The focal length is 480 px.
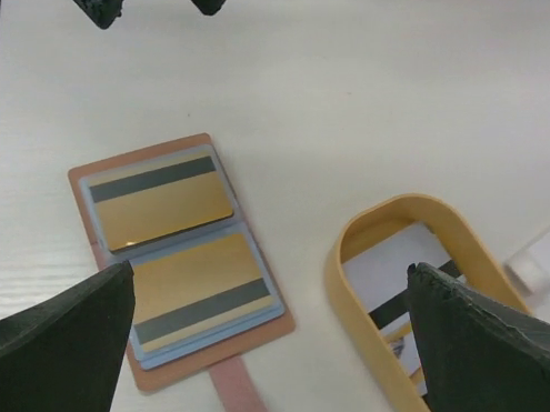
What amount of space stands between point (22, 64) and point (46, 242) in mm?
152

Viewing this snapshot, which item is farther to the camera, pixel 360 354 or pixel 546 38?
pixel 546 38

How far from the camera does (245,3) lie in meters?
0.445

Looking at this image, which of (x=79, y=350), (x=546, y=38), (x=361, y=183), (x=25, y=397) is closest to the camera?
(x=25, y=397)

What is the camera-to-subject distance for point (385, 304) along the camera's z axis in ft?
1.026

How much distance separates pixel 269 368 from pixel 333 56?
0.279 meters

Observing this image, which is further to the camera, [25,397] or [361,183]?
[361,183]

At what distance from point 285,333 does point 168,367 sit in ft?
0.247

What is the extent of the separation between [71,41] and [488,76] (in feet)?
1.231

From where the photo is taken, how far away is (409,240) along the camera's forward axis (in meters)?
0.338

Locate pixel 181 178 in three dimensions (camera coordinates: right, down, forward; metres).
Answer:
(-0.065, -0.019, 0.335)

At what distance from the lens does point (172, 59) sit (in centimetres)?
39.8

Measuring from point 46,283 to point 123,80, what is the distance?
171mm

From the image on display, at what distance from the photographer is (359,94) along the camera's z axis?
16.46 inches

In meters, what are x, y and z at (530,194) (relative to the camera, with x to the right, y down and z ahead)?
(0.214, -0.009, 0.401)

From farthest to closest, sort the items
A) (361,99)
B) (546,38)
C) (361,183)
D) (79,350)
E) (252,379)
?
1. (546,38)
2. (361,99)
3. (361,183)
4. (252,379)
5. (79,350)

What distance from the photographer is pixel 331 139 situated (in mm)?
390

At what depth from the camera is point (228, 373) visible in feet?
0.946

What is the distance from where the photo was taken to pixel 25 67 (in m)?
0.368

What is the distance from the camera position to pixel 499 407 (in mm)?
88

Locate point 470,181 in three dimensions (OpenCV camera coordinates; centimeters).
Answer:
(16.1, -2.0, 39.6)

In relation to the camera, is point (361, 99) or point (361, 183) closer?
point (361, 183)

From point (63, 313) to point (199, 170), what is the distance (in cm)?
24.5
